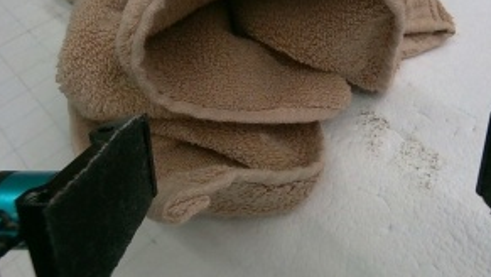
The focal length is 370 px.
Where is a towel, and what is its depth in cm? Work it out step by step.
Position in the image: (240, 56)
Edge pixels: (58, 68), (395, 68)
Size in pixels = 395 - 58 = 337 px
Actual size ≈ 15.0 cm
Distance = focal length * actual size / size in pixels = 370 * 15.0 / 337 = 16.5 cm
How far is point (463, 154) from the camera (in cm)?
17.9
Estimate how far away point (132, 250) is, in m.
0.159
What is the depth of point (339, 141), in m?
0.188
